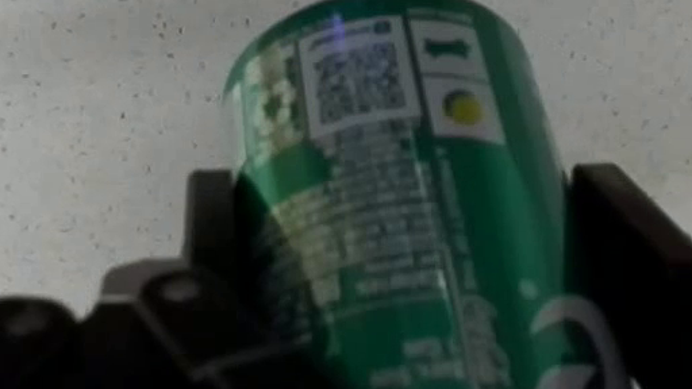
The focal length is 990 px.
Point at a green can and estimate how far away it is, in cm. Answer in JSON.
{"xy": [398, 176], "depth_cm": 14.3}
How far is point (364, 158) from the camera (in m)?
0.146
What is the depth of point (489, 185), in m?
0.143
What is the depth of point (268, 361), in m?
0.099
